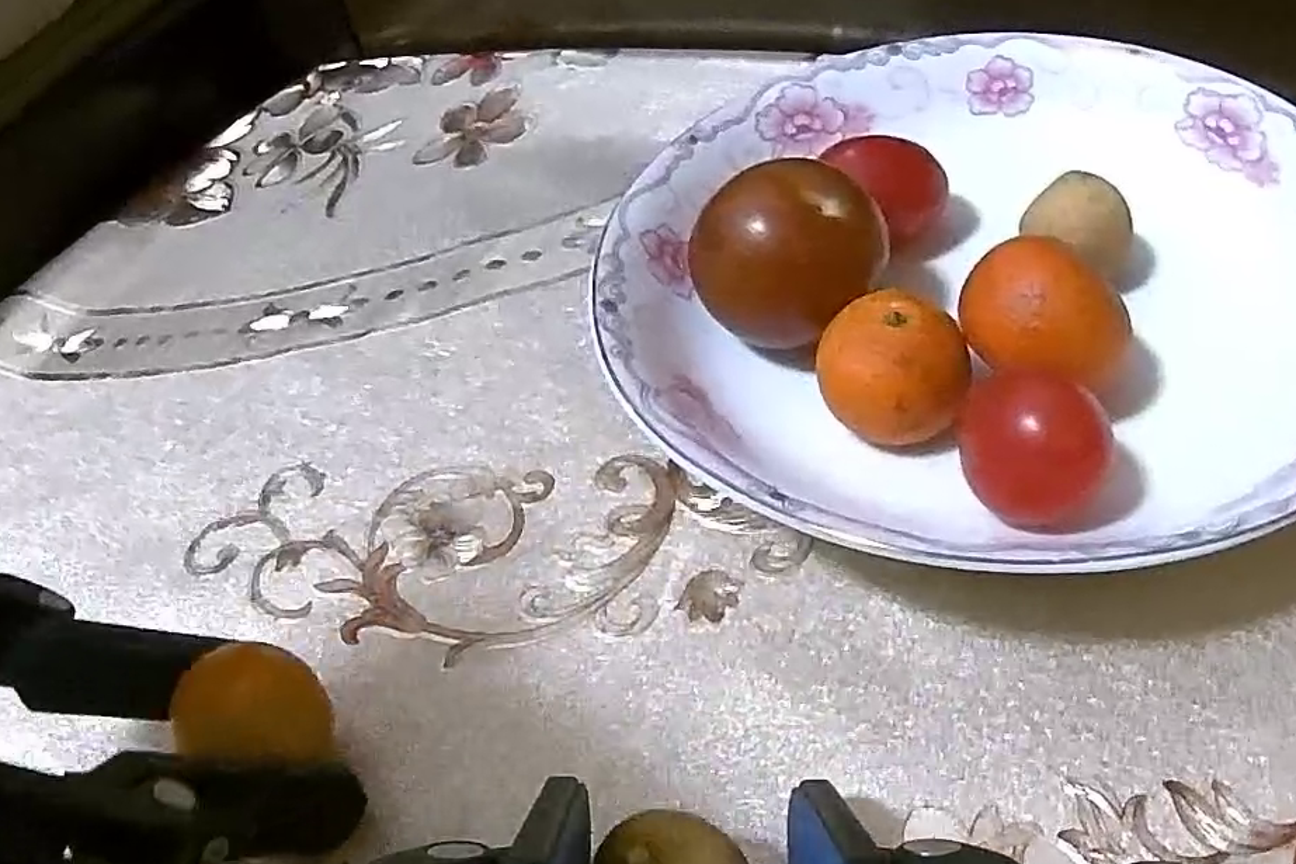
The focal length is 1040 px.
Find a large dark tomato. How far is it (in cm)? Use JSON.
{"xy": [785, 243], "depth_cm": 20.0}
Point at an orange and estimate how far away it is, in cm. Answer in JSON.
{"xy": [895, 357], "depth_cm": 19.0}
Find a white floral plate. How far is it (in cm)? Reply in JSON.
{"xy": [1277, 287], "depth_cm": 20.2}
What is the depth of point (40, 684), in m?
0.162
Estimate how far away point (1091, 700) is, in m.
0.169
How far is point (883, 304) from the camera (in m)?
0.195
